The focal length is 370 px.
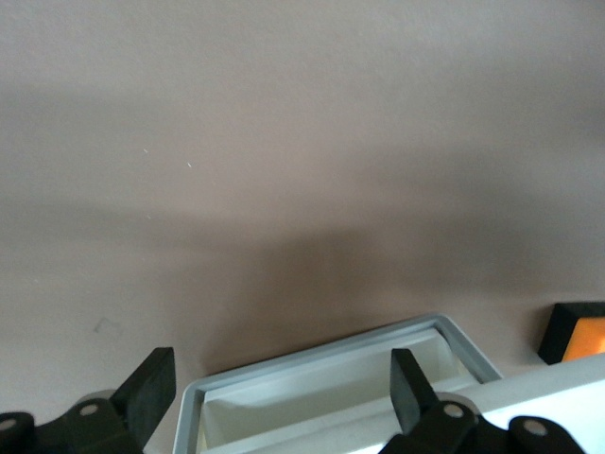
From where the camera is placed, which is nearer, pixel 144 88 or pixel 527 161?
pixel 144 88

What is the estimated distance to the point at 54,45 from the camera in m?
0.261

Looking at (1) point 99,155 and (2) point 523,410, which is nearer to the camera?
(2) point 523,410

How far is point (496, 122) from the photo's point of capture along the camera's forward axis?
324 millimetres

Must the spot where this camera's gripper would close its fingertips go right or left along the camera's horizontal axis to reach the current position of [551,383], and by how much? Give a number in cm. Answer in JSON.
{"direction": "right", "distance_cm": 15.9}

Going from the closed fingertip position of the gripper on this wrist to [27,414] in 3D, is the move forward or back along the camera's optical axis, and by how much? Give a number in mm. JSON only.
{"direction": "back", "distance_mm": 63}

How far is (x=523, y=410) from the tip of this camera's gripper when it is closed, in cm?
15.2

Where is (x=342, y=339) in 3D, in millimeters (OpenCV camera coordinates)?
(40, 116, 393)

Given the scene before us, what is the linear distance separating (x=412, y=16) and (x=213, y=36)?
15.4 centimetres

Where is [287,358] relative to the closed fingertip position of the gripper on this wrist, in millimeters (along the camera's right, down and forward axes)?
(-8, 71, 218)

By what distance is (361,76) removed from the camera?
295 millimetres

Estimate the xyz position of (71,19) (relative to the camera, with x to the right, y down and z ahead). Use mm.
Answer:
(-165, -149, 256)

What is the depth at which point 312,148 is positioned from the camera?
1.024ft

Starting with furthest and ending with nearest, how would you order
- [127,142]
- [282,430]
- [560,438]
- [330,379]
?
1. [330,379]
2. [282,430]
3. [127,142]
4. [560,438]

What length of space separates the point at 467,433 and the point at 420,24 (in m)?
0.292

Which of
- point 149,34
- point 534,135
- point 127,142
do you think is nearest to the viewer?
point 149,34

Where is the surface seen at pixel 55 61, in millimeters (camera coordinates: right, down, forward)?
(-182, -124, 265)

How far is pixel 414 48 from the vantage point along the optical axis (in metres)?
0.292

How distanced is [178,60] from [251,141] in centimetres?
8.1

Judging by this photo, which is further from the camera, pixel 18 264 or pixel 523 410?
pixel 18 264

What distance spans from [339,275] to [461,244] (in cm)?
12.7

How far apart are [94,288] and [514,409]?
1.129ft

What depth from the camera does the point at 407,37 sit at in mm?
288

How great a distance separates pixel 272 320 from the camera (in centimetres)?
37.4

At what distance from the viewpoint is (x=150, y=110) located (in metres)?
0.285

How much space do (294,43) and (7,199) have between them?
0.263m

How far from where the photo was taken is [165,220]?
1.050 ft
